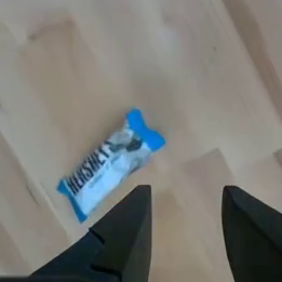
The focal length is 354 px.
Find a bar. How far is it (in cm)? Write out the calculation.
Location: (109, 175)
Opposite edges: (94, 149), (123, 180)
Apparent size = √((123 - 94)² + (180 - 149)²) = 42 px
Actual size ≈ 2.9 cm
Distance from the camera = focal length · actual size / apparent size = 354 · 2.9 / 42 = 24.4 cm
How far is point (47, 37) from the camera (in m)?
0.235
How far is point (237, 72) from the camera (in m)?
0.227
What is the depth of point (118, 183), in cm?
24.6
